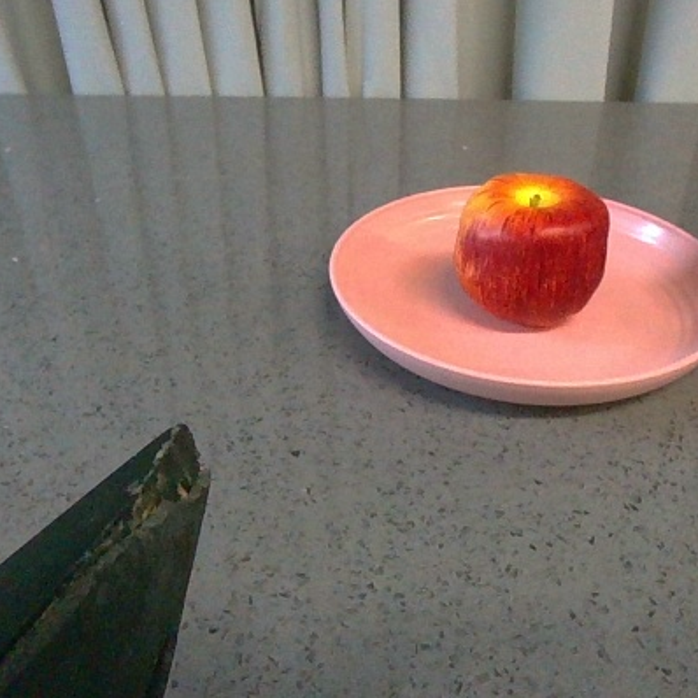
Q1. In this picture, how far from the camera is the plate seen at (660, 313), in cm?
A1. It's roughly 34.9 cm from the lens.

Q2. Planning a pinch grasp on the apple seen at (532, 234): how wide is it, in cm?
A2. I'd say 6.6 cm.

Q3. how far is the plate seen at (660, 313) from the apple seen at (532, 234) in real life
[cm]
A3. roughly 9.5 cm

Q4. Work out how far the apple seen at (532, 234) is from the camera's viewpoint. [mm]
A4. That's 298 mm.

